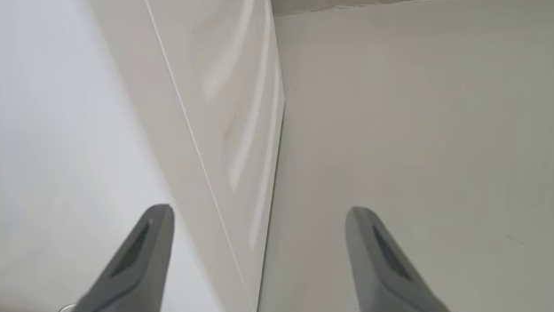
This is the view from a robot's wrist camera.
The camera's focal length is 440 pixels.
Of pixel x=296, y=132 and pixel x=425, y=42, the lower depth value goes to pixel x=296, y=132.
